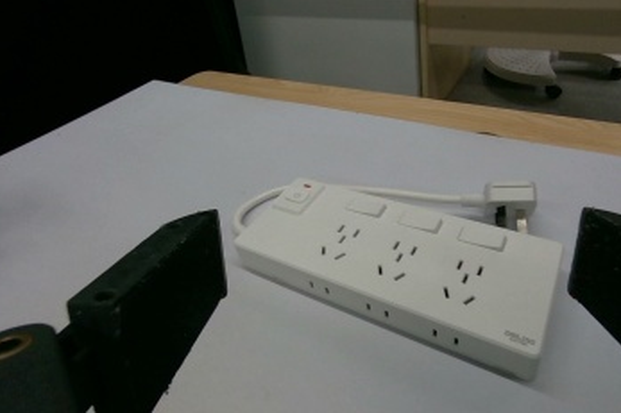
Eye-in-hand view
1. how big is the power strip lengthwise
Answer in inches. Answer in JSON.
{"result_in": 8.3}
2. depth of the power strip
Answer in inches. Answer in JSON.
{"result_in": 9.4}
